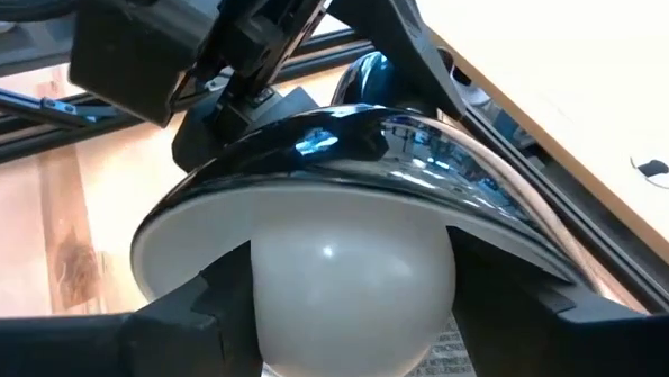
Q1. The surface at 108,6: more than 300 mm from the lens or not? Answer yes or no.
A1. No

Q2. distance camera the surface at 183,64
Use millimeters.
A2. 133

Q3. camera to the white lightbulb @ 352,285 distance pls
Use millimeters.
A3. 77

